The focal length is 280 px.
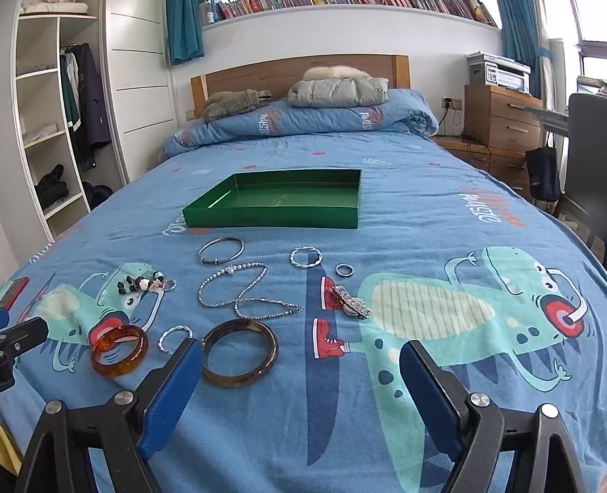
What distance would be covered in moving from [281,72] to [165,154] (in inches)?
37.94

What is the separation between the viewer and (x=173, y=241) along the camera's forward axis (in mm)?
434

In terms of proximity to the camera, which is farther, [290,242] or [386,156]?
[386,156]

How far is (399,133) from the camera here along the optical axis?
1.338 m

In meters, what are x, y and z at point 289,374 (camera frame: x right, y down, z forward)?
(-0.011, 0.106, 0.211)

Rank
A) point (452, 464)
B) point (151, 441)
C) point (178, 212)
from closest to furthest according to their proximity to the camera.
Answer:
1. point (151, 441)
2. point (452, 464)
3. point (178, 212)

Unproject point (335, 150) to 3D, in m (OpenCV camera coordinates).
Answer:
(0.119, -0.357, 0.974)

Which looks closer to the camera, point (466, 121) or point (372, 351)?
point (372, 351)

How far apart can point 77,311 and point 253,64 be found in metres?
1.943

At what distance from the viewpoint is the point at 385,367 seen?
205 mm

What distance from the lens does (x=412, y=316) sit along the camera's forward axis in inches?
9.90

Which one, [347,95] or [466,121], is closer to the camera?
[347,95]

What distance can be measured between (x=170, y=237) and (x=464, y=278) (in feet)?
1.508

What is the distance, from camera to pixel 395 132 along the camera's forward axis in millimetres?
1359

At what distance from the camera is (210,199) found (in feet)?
1.773

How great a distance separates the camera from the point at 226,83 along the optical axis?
171.9cm

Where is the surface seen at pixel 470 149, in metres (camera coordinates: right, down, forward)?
(1.044, -0.631, 1.432)

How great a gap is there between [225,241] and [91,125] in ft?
4.780

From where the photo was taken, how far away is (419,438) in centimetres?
14.6

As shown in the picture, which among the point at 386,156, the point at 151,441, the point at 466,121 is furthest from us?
the point at 466,121

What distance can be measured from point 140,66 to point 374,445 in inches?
87.01

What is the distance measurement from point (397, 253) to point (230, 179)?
437 millimetres

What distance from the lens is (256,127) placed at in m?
1.400
